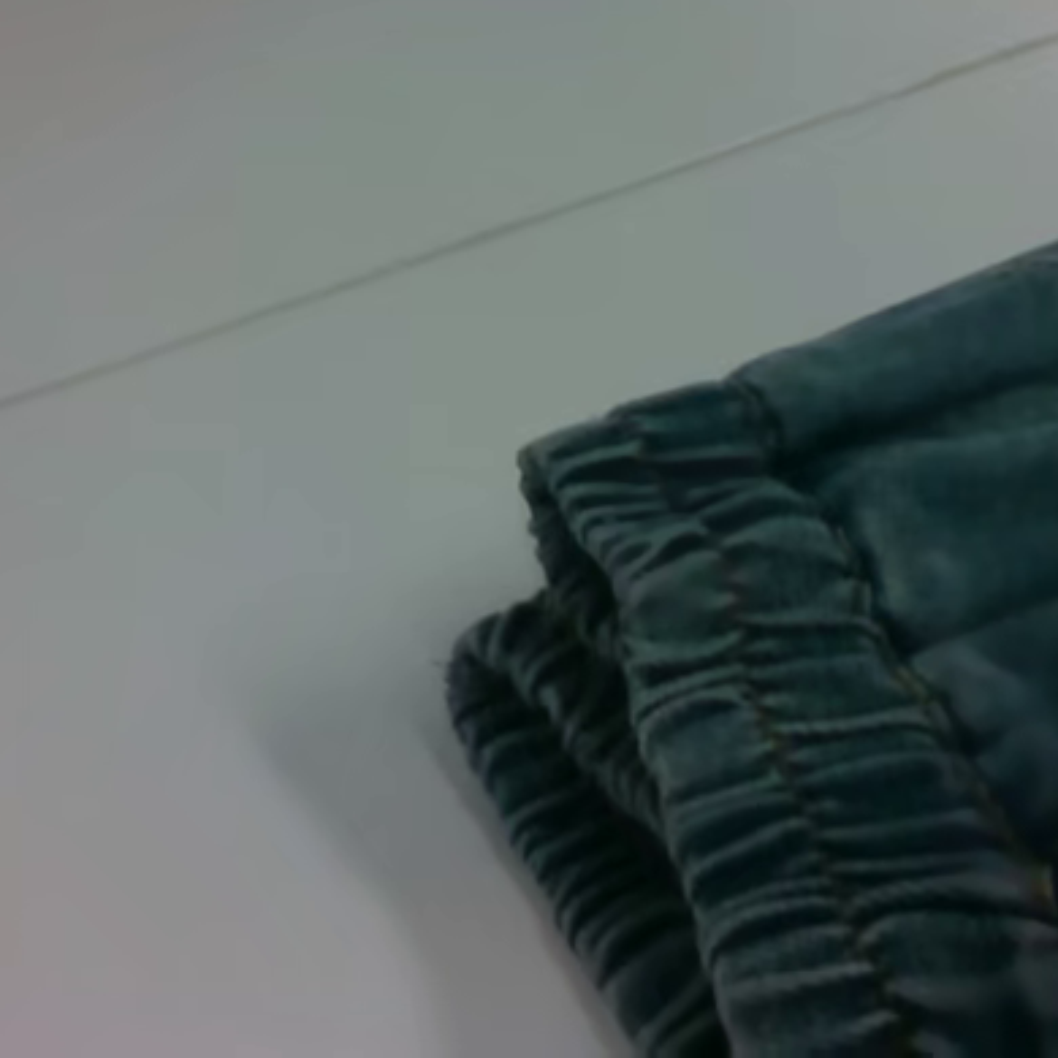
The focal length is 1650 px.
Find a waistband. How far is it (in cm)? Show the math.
Location: (739, 763)
Edge pixels: (658, 813), (935, 701)
Size in pixels = sqrt((935 - 658)^2 + (813 - 701)^2) = 299 px
Actual size ≈ 4.4 cm
Distance = focal length * actual size / size in pixels = 1650 * 4.4 / 299 = 24.3 cm
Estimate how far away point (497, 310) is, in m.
0.389
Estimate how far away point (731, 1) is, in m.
0.541
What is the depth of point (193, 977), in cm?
23.8
